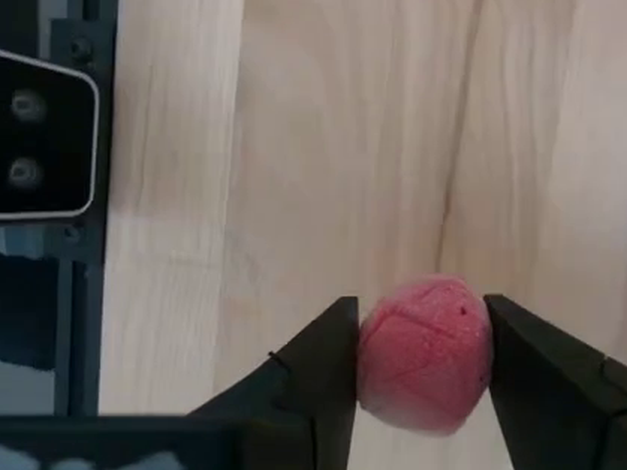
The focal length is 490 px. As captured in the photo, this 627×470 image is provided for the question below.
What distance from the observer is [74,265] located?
0.578ft

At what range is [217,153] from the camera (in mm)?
152

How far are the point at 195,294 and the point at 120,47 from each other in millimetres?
82

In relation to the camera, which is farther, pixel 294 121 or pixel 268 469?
pixel 294 121

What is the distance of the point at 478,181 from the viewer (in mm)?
127

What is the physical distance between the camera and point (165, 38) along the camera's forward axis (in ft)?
0.505

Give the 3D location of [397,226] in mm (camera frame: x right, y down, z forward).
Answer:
(24, -2, 136)

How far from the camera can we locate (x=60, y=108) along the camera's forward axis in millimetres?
146

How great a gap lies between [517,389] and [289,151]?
0.303 feet

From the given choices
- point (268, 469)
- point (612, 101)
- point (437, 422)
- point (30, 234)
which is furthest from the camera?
point (30, 234)

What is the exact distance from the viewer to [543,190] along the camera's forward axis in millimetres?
121

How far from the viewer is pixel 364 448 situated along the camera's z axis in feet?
0.477

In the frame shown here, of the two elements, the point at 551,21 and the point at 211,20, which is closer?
the point at 551,21

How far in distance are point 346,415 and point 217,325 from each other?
83mm

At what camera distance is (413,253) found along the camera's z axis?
135 mm

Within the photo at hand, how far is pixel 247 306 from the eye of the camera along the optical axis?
154 mm

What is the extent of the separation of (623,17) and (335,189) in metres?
0.087

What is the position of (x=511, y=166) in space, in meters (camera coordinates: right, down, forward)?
(0.053, -0.018, 0.124)

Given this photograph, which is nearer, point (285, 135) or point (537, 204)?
point (537, 204)

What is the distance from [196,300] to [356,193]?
0.205ft

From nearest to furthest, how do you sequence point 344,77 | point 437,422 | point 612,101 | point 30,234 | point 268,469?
point 268,469, point 437,422, point 612,101, point 344,77, point 30,234

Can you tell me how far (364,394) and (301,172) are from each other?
0.072 m

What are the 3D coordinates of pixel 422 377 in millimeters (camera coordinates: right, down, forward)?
(20, 26, 87)
